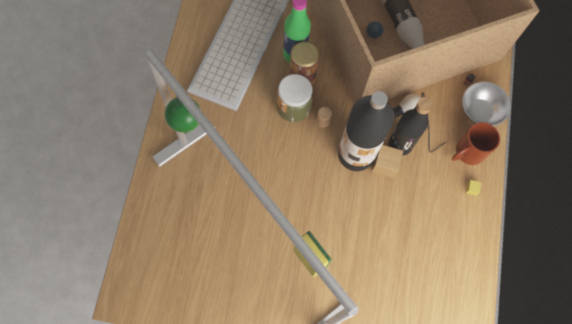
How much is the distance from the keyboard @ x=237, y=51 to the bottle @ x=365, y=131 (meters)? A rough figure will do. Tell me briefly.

0.5m or so.

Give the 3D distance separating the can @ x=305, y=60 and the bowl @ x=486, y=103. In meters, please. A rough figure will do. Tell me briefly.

My estimate is 0.5m.

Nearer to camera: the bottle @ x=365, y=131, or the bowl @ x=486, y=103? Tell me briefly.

It looks like the bottle is nearer.

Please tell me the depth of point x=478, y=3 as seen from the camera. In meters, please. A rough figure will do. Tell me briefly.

I'd estimate 1.5m.

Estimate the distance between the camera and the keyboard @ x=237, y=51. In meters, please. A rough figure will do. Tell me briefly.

Close to 1.4m.

